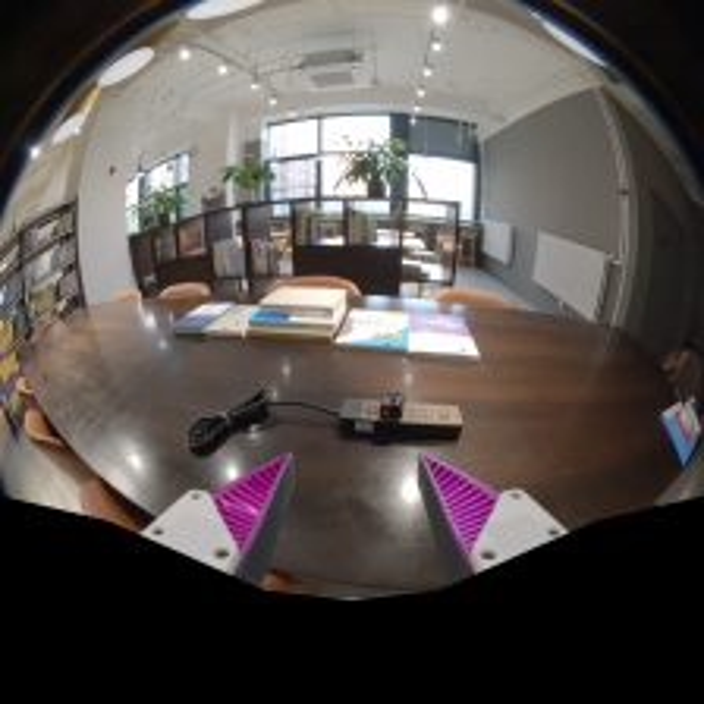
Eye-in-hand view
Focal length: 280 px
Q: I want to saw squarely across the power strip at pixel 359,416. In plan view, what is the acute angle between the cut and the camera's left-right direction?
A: Approximately 83°.
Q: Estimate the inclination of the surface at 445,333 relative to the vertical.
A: Approximately 89°.
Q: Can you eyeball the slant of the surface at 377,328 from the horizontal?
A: Approximately 1°.
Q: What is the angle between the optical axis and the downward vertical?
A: Approximately 60°.
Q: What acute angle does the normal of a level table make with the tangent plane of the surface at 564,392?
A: Approximately 90°.
